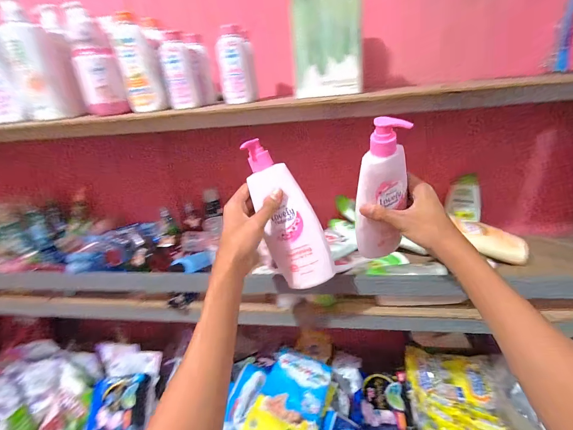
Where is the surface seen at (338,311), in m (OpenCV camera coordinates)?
(0.097, 0.181, 0.540)

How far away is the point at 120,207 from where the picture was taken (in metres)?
0.94

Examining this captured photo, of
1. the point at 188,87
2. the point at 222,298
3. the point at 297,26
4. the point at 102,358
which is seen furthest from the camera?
the point at 102,358

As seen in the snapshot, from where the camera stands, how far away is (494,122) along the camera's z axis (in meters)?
0.69

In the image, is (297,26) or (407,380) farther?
(407,380)

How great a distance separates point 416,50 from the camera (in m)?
0.71

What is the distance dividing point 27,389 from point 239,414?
0.61m

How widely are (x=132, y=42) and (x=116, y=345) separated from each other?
0.76 meters

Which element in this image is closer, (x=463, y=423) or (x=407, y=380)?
(x=463, y=423)

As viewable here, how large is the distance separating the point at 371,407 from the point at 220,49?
2.797ft

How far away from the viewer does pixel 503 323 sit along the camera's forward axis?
0.32 metres

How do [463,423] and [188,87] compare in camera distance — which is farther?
[463,423]

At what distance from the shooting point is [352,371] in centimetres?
77.3

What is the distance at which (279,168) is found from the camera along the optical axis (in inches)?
15.76

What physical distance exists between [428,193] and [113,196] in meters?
0.92

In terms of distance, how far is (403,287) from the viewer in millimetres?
486

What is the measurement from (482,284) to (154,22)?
670mm

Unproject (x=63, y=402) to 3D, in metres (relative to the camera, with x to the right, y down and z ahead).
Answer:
(-0.552, 0.463, 0.713)

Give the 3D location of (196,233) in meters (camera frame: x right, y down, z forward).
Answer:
(-0.227, 0.047, 0.726)

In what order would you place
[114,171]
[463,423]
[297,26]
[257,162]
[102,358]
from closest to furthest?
[257,162] → [297,26] → [463,423] → [102,358] → [114,171]

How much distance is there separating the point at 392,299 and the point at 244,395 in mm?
406

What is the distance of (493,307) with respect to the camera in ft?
1.08

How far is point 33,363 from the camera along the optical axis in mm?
788
